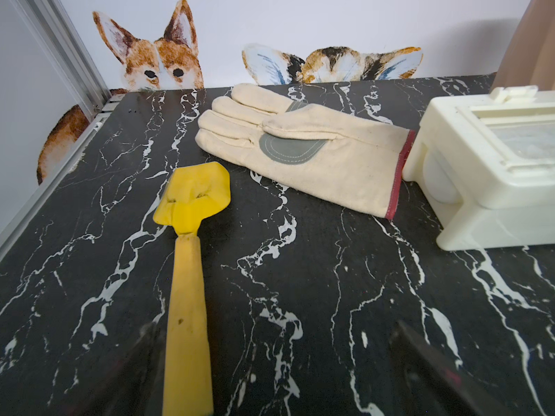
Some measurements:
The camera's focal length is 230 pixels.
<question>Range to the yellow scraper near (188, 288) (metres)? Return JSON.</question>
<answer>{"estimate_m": 0.147}</answer>
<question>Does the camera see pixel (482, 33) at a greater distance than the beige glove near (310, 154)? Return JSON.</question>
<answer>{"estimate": true}</answer>
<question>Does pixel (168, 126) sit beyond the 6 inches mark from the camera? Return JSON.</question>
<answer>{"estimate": true}</answer>
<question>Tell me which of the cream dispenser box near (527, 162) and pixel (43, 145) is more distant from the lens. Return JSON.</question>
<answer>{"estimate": "pixel (43, 145)"}</answer>
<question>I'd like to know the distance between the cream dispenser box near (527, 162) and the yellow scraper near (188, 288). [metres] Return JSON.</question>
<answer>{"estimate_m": 0.212}</answer>
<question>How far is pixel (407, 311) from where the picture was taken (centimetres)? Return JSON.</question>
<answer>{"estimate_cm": 16.1}</answer>
